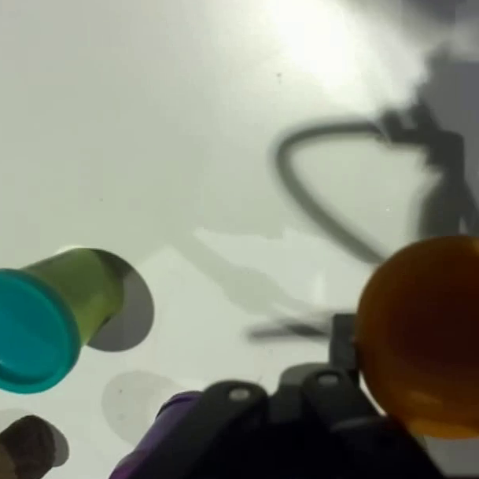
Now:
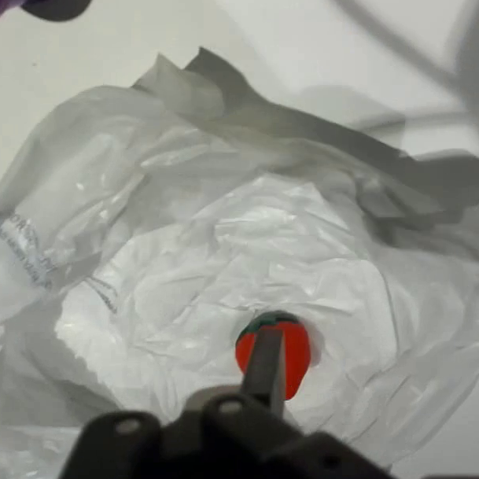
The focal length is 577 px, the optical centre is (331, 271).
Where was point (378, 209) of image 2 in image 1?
out of view
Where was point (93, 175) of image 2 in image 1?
out of view
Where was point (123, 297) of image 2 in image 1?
out of view
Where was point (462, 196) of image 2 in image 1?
out of view
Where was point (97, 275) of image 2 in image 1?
out of view
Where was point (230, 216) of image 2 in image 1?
out of view
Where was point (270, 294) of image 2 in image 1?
out of view
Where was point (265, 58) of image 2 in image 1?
out of view
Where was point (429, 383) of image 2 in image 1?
out of view
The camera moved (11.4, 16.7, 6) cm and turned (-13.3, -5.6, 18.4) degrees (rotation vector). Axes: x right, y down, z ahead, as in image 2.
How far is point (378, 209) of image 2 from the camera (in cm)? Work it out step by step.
In image 1: out of view, so can't triangulate
Estimated depth ≈ 27.7 cm
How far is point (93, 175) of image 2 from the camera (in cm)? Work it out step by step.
In image 1: out of view, so can't triangulate
Estimated depth ≈ 26.1 cm
